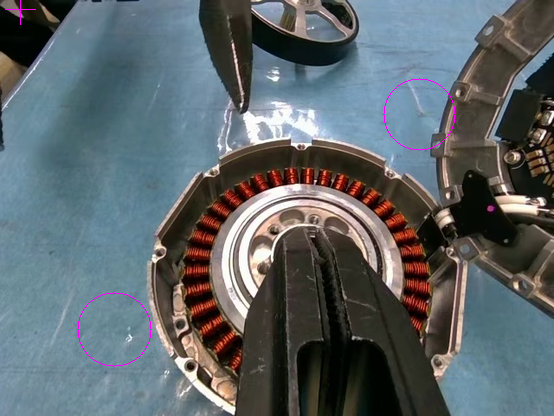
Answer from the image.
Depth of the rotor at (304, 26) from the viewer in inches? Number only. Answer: 7.8
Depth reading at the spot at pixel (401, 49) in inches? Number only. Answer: 8.7
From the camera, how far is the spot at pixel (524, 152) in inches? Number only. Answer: 3.6
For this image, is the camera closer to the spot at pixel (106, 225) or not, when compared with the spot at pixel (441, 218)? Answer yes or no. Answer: no
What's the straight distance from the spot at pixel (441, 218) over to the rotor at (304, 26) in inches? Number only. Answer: 5.8
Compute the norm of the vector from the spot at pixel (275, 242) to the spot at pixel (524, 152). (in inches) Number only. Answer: 2.9
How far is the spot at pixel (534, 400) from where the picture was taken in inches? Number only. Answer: 4.4
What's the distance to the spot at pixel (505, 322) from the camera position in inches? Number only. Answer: 4.9
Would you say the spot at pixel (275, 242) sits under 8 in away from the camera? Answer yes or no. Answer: yes
